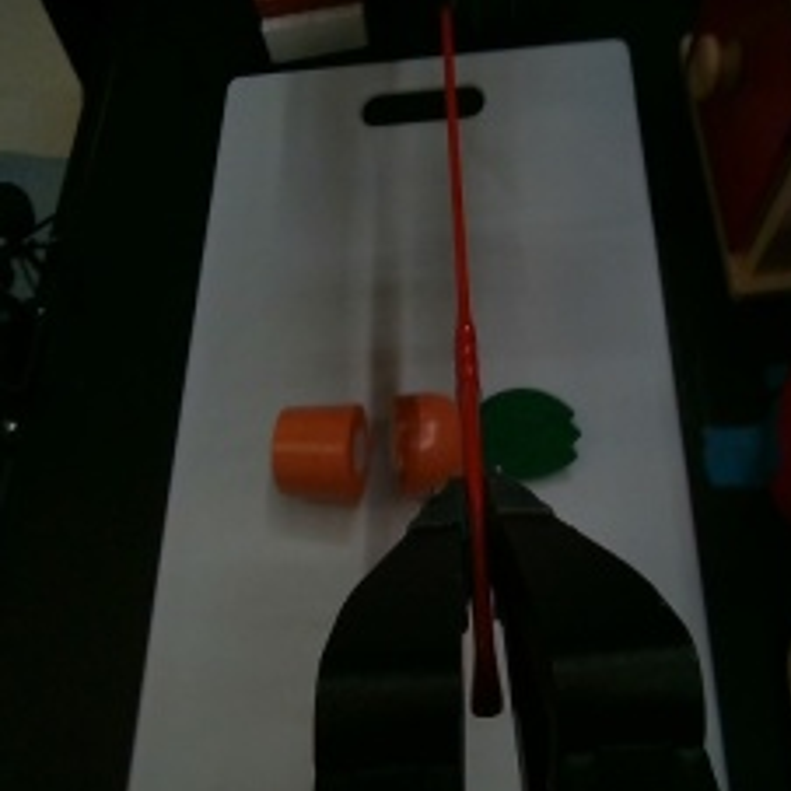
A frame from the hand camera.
**The cut orange carrot at (316, 453) less wide than 2.3 inches?**
Yes

**Which of the white cutting board at (327, 278) or the cut orange carrot at (316, 453) is the shorter distance from the camera?**
The cut orange carrot

